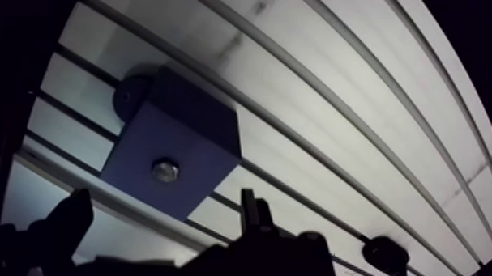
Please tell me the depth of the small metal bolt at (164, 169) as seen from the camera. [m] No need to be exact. 0.21 m
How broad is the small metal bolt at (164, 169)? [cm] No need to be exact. 2 cm
